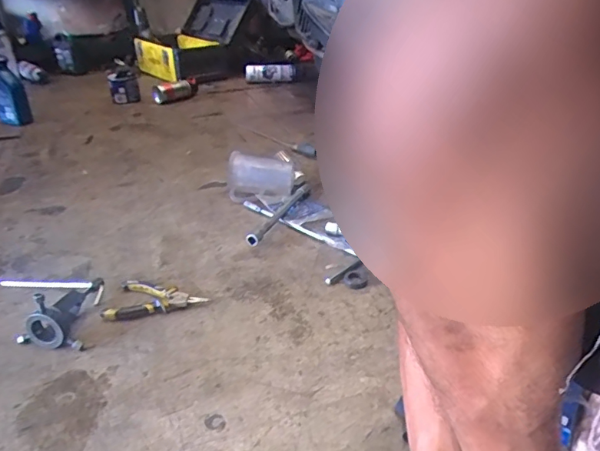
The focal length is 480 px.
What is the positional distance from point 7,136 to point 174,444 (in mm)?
1722

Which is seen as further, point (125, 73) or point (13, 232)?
point (125, 73)

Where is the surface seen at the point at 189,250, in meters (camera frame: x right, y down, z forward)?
(-0.205, 0.046, 0.889)

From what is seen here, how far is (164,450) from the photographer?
518 mm

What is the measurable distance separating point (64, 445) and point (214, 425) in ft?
0.537

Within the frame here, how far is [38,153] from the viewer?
1577 mm

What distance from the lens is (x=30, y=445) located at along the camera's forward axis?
530mm

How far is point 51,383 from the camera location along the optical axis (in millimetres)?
612

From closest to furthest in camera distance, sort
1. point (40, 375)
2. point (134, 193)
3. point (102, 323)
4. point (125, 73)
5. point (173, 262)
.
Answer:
1. point (40, 375)
2. point (102, 323)
3. point (173, 262)
4. point (134, 193)
5. point (125, 73)

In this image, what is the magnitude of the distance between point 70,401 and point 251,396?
0.731ft

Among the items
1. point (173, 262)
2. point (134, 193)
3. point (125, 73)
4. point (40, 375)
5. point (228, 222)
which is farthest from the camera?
point (125, 73)

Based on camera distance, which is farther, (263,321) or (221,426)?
(263,321)

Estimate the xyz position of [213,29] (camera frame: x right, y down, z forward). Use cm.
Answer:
(-47.6, -107.0, 262.5)

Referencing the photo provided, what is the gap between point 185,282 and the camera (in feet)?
2.598

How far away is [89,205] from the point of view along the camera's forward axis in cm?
111.3

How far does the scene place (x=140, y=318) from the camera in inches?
28.25

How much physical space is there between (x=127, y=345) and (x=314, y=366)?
0.264m

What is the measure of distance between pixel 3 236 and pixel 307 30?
1.099 metres

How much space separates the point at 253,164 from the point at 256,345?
516mm

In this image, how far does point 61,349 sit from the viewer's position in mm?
659

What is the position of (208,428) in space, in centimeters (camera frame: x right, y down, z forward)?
(-10.3, 22.8, 54.1)

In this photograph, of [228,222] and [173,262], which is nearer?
[173,262]

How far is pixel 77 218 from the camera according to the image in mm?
1052
